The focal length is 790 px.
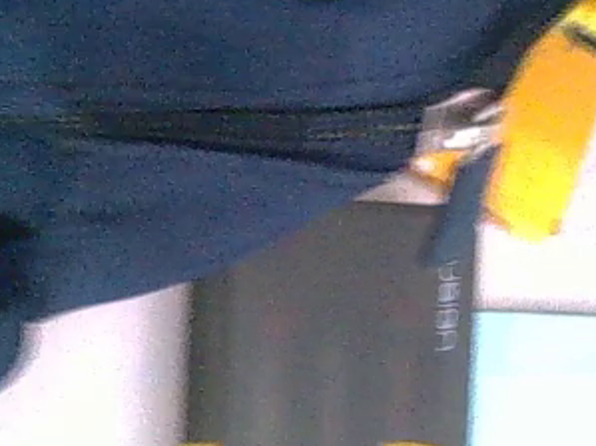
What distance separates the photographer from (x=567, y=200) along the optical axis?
0.238 metres

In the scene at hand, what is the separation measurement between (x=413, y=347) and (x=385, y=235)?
0.028m

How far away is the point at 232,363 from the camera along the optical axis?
16.6 cm

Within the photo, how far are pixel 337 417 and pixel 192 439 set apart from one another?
0.033 meters

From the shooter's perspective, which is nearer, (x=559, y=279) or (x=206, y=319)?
(x=206, y=319)

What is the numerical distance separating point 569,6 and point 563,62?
10.0cm

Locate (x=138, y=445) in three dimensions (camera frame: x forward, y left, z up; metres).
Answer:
(0.178, 0.036, -0.050)

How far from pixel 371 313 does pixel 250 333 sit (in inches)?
1.23

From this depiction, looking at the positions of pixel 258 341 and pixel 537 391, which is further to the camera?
pixel 537 391

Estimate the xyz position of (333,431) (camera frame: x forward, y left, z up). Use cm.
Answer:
(17.8, -0.8, -4.7)

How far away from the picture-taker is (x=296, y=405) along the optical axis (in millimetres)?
173

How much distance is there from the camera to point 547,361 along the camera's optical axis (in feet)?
0.775

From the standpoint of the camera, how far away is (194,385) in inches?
6.70

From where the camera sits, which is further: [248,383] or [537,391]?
[537,391]

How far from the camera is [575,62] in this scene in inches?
9.19

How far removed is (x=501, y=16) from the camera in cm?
12.6

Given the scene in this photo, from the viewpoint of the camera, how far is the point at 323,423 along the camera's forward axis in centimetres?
17.7

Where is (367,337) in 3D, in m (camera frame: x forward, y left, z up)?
(0.182, -0.016, -0.026)

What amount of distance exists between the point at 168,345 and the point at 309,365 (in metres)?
0.033

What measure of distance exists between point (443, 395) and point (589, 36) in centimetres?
9.0

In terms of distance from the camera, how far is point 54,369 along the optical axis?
6.63 inches
